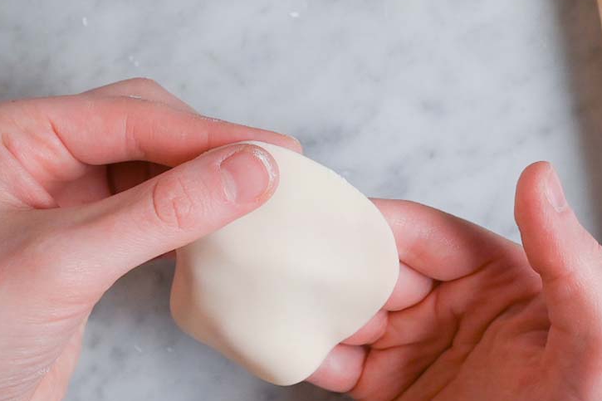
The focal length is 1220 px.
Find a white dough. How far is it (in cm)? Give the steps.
Position in the image: (288, 273)
Opposite edges: (203, 341), (372, 204)
Apparent span = sqrt((372 - 203)^2 + (341 - 204)^2) = 218 px
Real span: about 6.6 cm
Depth = focal length * real span / apparent span = 1220 * 6.6 / 218 = 36.9 cm
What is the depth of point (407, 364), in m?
0.404
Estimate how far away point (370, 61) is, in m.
0.427
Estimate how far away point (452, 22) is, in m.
0.427
